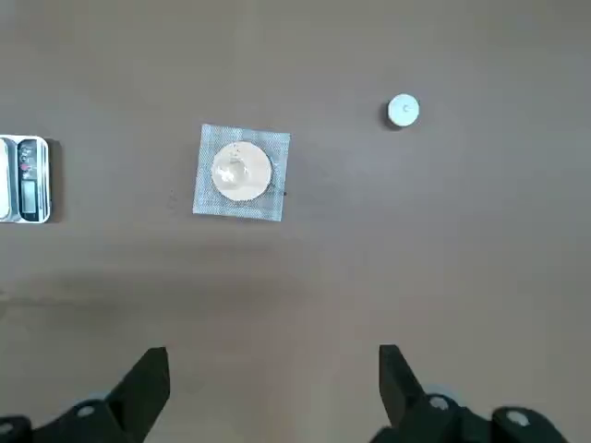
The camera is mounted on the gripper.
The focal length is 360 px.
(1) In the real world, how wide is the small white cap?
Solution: about 5.4 centimeters
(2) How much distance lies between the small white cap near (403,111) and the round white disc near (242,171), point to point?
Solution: about 29.4 centimeters
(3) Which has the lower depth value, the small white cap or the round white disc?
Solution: the round white disc
